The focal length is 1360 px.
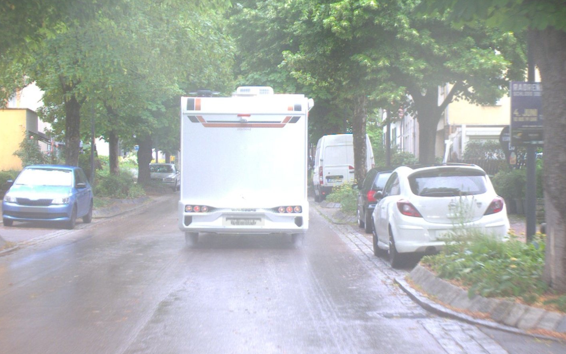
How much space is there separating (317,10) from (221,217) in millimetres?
9795

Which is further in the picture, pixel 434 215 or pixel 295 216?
pixel 295 216

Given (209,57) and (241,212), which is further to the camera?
(209,57)

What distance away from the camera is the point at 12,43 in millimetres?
22894

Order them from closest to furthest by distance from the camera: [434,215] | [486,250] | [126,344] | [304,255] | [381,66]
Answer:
[126,344]
[486,250]
[434,215]
[304,255]
[381,66]

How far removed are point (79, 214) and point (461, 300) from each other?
62.4ft

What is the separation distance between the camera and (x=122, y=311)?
13.7 m

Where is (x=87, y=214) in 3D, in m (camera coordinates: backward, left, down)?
(-32.10, 4.61, 0.88)

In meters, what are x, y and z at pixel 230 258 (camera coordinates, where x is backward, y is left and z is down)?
(-23.00, 0.89, 1.36)

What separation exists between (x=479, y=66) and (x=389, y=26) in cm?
226

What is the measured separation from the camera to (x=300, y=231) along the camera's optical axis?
23.0 metres

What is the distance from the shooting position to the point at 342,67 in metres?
32.7

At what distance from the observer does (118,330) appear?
12.2 meters

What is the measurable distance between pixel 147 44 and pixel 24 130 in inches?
1106

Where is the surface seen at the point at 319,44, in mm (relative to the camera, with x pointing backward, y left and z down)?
(-31970, -859, -3087)

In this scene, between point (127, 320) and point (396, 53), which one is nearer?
point (127, 320)

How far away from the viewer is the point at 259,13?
33306 millimetres

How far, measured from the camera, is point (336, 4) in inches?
1233

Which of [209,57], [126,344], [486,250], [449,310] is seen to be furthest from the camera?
[209,57]

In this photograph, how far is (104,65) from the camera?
37846 mm

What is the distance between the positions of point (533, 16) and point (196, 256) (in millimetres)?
10924

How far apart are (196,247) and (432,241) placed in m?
5.67

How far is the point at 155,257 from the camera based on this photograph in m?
21.1
